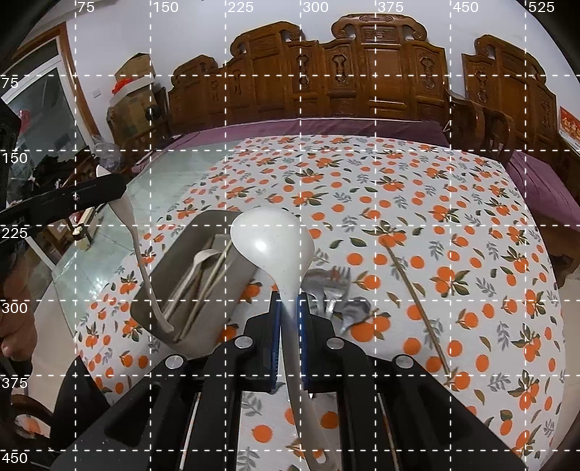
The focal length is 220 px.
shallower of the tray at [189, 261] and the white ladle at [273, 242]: white ladle
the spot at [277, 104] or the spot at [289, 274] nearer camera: spot at [289, 274]
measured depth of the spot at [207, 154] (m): 0.717
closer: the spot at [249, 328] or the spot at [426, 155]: spot at [249, 328]
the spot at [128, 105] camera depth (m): 1.260
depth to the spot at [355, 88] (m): 0.956
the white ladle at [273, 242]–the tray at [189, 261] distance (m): 0.266
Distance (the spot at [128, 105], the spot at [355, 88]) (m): 1.791
